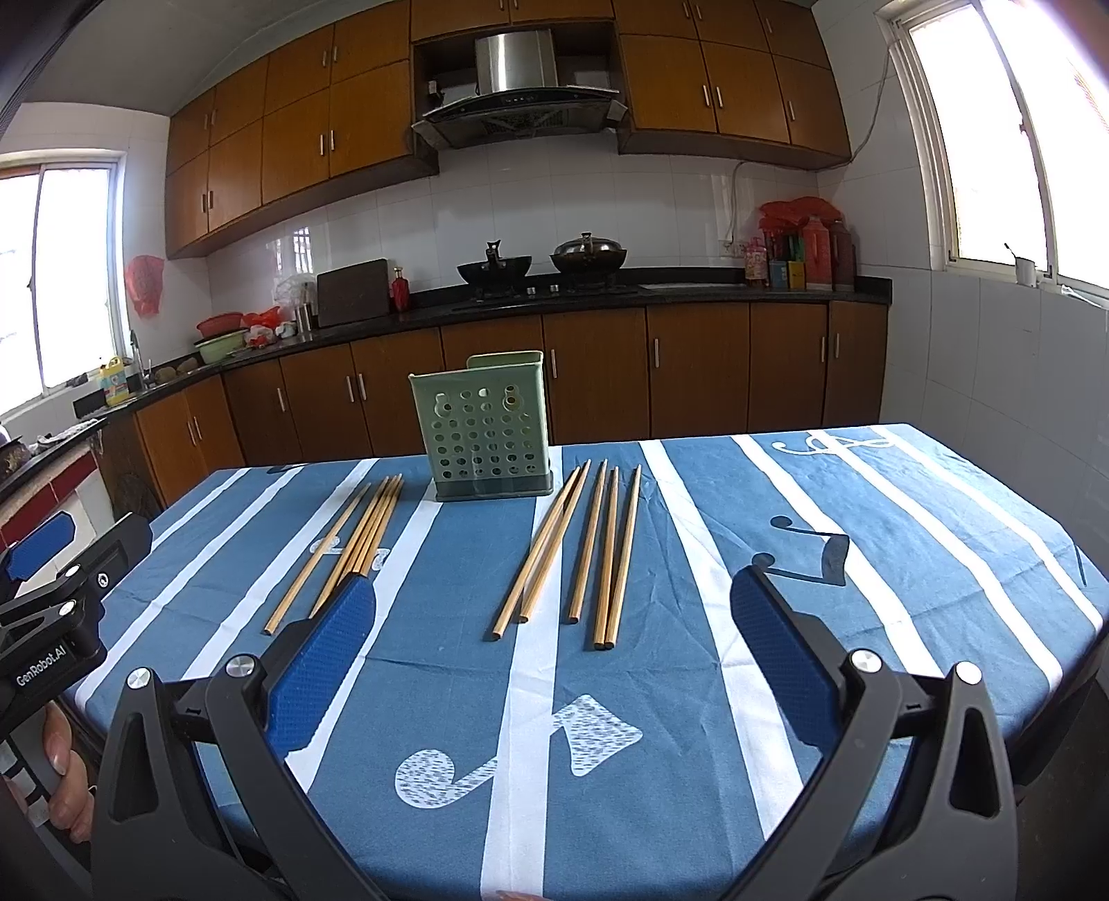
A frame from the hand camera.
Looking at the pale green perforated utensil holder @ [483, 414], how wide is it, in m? 0.130 m.
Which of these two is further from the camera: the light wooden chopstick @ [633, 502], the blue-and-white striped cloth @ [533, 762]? The light wooden chopstick.
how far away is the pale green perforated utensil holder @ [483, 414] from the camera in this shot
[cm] 42.4 cm.
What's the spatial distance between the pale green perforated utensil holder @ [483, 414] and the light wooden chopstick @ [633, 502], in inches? 6.8 in.
